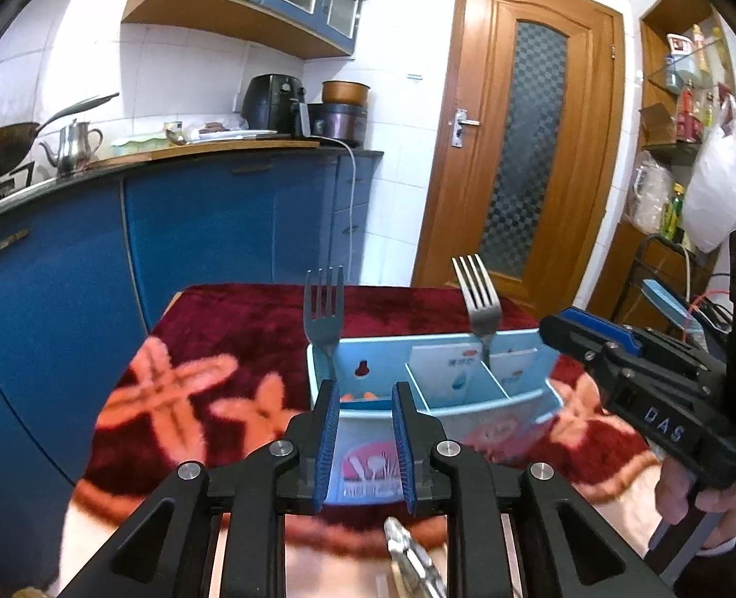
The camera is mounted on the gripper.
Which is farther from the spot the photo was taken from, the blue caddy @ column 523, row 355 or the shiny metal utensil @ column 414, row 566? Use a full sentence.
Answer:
As for the blue caddy @ column 523, row 355 and the shiny metal utensil @ column 414, row 566, the farther away is the blue caddy.
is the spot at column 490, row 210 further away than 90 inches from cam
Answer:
No
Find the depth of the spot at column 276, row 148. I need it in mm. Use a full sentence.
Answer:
From the viewpoint of this photo, the spot at column 276, row 148 is 758 millimeters away.
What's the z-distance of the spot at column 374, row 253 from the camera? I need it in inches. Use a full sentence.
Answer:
From the viewpoint of this photo, the spot at column 374, row 253 is 65.1 inches away.
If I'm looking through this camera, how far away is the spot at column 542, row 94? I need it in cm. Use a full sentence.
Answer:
In camera coordinates, the spot at column 542, row 94 has a depth of 96.2 centimeters.
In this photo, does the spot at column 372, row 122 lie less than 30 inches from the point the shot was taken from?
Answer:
No
